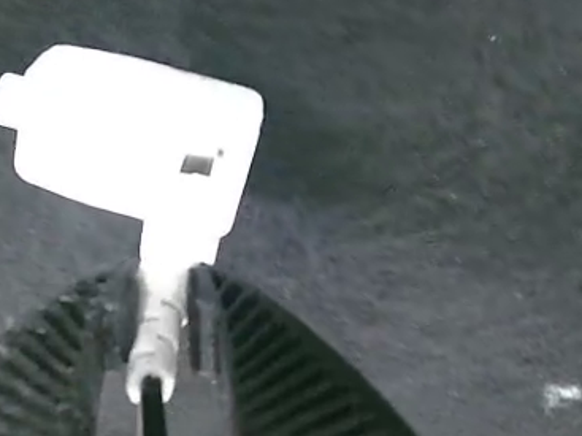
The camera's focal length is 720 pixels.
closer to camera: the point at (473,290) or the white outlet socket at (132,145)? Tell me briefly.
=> The closer one is the white outlet socket at (132,145).
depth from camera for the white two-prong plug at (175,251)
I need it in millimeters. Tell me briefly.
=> 139 millimetres.
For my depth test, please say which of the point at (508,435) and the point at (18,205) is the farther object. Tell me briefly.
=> That's the point at (508,435).
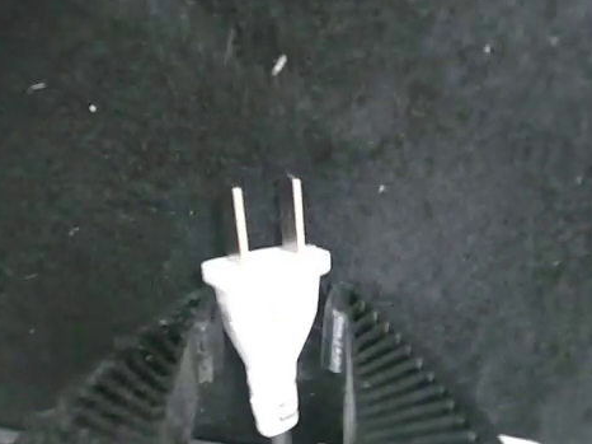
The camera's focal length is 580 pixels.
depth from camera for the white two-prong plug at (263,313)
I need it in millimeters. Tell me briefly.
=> 116 millimetres.
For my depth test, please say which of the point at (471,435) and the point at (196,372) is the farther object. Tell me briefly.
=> That's the point at (196,372).
